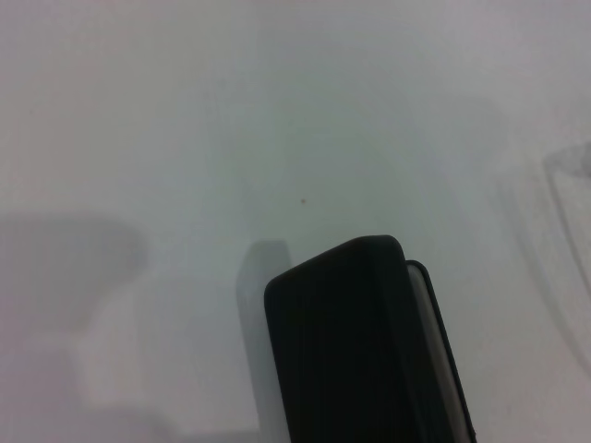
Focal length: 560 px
Question: How far does the surface at 259,358 lie from the point of view of this shot? Roughly is fine.
Answer: roughly 246 millimeters

Question: Tell me if the surface at 384,119 is nearer to the camera than 190 millimeters.
Answer: no

Question: Which one is farther, camera-wise: the surface at 447,72 or the surface at 345,235?
Answer: the surface at 447,72

Question: Could you estimate how far the surface at 32,38 is from the camera? Roughly is fine.
Answer: roughly 269 millimeters

Question: Along the viewing direction, how far away is the surface at 364,176? Roughly is fine.
Answer: roughly 285 millimeters

Question: How far apart are the surface at 384,119 and the surface at 259,358 in real space, point to point? Roughly is fine.
Answer: roughly 140 millimeters

Question: How much is the distance from the surface at 32,38 to the surface at 345,235? Roughly is fine.
Answer: roughly 176 millimeters

